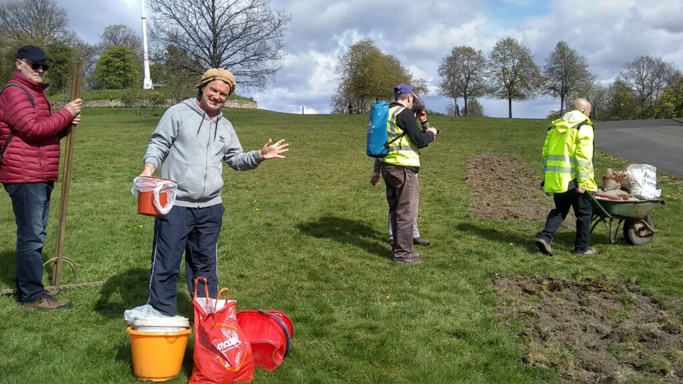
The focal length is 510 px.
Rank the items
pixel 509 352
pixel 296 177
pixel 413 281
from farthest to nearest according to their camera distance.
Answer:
pixel 296 177
pixel 413 281
pixel 509 352

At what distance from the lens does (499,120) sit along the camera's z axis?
99.9 feet

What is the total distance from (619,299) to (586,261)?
1.51 metres

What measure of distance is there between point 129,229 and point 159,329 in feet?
17.6

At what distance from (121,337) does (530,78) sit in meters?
55.6

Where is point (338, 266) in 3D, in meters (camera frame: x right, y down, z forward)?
(-0.04, 0.95, 6.47)

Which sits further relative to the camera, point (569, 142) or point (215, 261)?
point (569, 142)

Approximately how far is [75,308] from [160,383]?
1.95 meters

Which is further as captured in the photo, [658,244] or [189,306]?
[658,244]

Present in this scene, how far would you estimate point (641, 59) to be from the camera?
5688 cm

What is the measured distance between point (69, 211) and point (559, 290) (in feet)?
27.9

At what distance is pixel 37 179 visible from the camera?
4562mm

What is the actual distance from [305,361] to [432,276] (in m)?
2.52

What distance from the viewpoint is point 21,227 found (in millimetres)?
4586

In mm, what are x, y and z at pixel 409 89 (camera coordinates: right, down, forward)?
(865, -1296, 6430)

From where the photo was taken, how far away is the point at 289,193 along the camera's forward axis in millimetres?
11656

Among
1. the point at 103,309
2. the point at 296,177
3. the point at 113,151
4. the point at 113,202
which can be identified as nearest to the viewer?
the point at 103,309

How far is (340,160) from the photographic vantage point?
16.3 meters

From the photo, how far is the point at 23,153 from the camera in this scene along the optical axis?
4.49 m

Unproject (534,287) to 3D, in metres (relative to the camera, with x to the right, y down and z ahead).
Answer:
(2.11, 1.04, 5.55)

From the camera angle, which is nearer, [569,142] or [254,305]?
[254,305]

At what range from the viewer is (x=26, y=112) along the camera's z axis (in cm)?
436

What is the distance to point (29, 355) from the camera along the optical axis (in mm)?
3959
